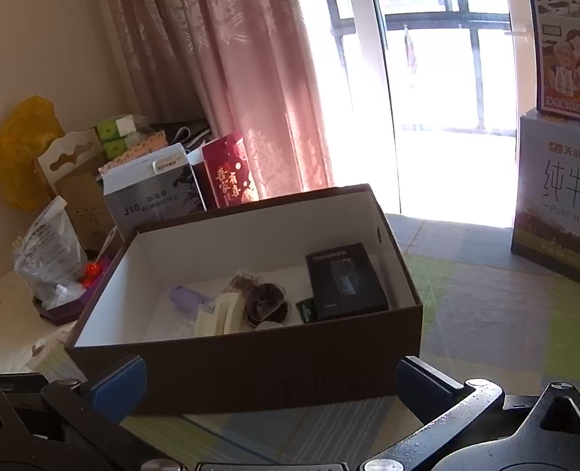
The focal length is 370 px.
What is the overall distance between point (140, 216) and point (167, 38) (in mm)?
1481

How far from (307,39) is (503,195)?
3.468 ft

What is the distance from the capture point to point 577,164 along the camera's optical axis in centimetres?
35.3

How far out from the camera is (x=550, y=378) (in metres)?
0.31

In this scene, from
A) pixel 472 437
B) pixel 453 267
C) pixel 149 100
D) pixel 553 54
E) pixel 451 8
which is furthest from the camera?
pixel 451 8

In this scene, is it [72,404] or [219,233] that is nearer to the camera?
[72,404]

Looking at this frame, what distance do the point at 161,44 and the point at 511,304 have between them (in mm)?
1864

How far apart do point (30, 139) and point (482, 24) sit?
2.94 metres

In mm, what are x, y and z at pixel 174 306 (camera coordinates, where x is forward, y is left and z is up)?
(541, 171, -104)

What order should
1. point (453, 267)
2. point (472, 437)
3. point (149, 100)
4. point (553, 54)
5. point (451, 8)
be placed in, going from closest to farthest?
point (472, 437) < point (553, 54) < point (453, 267) < point (149, 100) < point (451, 8)

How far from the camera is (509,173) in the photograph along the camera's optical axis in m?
1.45

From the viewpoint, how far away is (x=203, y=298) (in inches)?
20.06

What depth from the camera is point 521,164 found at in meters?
0.42

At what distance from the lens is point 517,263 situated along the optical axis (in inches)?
18.59

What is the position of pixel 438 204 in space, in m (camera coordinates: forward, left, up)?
(1.709, -0.701, 0.154)

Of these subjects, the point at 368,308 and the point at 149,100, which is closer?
the point at 368,308

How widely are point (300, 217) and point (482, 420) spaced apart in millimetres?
456

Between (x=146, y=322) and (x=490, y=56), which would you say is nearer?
(x=146, y=322)

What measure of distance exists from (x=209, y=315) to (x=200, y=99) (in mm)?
1426

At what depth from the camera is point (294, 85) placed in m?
1.47

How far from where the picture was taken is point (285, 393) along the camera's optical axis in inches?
13.61

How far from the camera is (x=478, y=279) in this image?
46.5 centimetres

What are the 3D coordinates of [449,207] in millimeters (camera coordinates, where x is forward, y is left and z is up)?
(1684, -749, 140)
